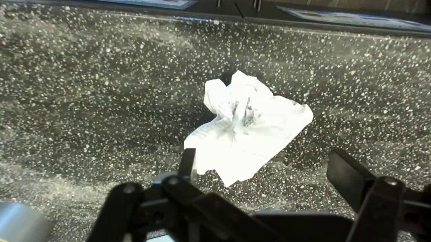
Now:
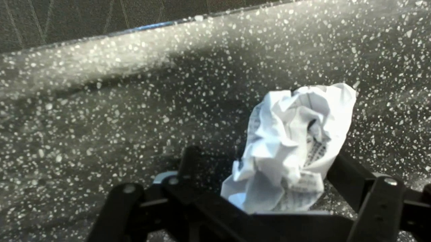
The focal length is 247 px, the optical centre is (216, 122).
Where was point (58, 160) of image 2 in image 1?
[106, 83]
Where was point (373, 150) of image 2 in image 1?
[304, 137]
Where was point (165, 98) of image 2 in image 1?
[180, 66]
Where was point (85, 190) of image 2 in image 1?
[118, 106]
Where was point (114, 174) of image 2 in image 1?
[137, 102]
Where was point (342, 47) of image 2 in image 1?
[304, 68]
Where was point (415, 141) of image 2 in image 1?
[333, 140]
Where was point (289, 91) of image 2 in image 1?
[259, 86]
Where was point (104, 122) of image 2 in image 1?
[139, 69]
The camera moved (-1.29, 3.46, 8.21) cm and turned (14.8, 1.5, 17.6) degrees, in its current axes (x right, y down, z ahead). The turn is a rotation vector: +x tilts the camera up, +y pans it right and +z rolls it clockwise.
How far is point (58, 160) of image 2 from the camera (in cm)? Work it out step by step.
In image 1: (106, 83)
Lens distortion: small
Without the rotation = (106, 83) rotated by (-14.8, -1.5, -17.6) degrees = (100, 183)
Shift in x = 100 - 58 = 42 px
Pixels from centre = 100 - 216 = -116 px
Depth = (focal length * move right - pixels from centre * move ahead) / shift = (247 * (-1.29) - (-116) * 8.21) / 42 = (-318.63 - (-952.36)) / 42 = 633.73 / 42 = 15.1 cm
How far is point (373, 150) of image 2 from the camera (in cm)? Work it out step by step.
In image 1: (304, 137)
Lens distortion: small
Without the rotation = (304, 137) rotated by (-14.8, -1.5, -17.6) degrees = (310, 174)
Shift in x = 310 - 373 = -63 px
Pixels from centre = 310 - 216 = 94 px
Depth = (focal length * move right - pixels from centre * move ahead) / shift = (247 * (-1.29) - 94 * 8.21) / (-63) = (-318.63 - 771.74) / (-63) = -1090.37 / (-63) = 17.3 cm
